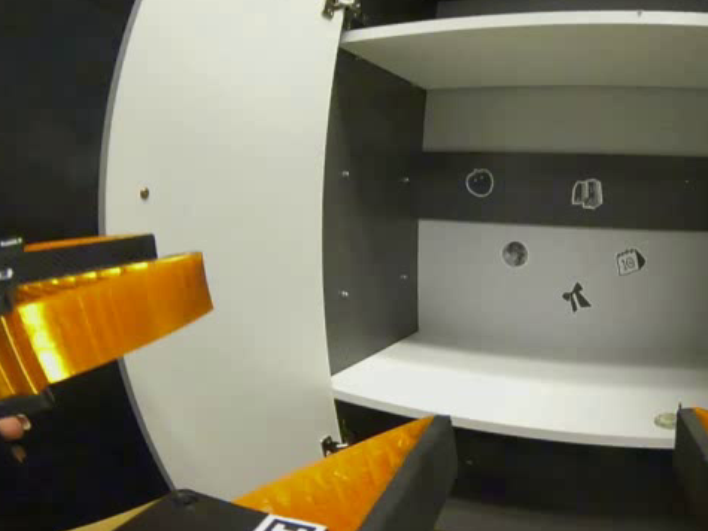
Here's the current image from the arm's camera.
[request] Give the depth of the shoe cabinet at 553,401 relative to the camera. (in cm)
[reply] 47.7
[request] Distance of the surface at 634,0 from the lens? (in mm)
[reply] 516
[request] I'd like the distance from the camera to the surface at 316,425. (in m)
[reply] 0.528
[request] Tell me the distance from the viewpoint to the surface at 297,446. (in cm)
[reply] 49.8
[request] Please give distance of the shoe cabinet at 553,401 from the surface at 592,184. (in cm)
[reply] 35.9
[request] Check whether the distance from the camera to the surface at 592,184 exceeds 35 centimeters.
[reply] Yes.
